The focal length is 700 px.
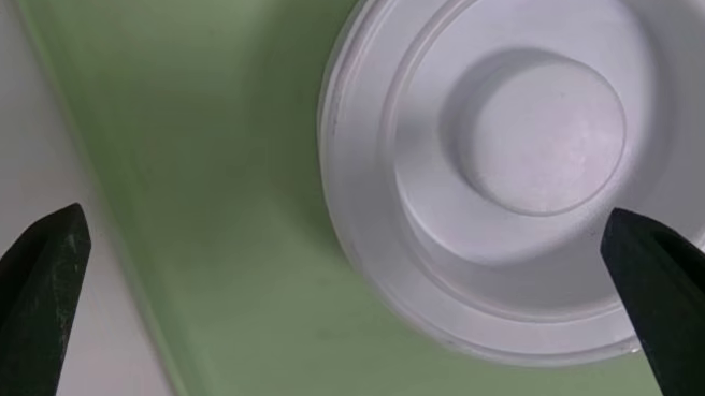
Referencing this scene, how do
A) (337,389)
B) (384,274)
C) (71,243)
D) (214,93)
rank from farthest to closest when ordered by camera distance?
(337,389) → (214,93) → (384,274) → (71,243)

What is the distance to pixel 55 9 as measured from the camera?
17.0 centimetres

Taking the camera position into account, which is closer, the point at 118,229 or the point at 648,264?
the point at 648,264

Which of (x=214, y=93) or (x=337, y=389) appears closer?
(x=214, y=93)

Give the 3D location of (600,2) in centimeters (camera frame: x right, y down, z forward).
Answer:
(5.5, -4.3, 16.3)

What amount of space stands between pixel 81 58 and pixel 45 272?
0.091 metres

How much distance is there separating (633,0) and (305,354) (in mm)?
122

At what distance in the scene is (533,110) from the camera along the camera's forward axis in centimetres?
16.5

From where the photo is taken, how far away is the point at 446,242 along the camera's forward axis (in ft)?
0.564

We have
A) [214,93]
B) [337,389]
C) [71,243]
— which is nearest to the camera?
[71,243]

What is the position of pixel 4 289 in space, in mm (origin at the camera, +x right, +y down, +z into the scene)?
(-49, 13, 92)

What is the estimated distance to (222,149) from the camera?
182 millimetres

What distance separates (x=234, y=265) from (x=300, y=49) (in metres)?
0.061

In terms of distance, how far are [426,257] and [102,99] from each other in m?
0.092

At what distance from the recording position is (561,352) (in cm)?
16.7

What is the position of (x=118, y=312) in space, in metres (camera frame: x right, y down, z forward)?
(-0.067, 0.033, 0.192)

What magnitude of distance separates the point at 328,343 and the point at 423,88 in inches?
3.14

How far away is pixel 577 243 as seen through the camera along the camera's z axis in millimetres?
176

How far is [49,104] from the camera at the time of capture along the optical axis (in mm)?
177

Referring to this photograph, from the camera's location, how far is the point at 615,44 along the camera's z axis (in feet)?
0.547

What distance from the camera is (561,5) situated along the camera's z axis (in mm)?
163
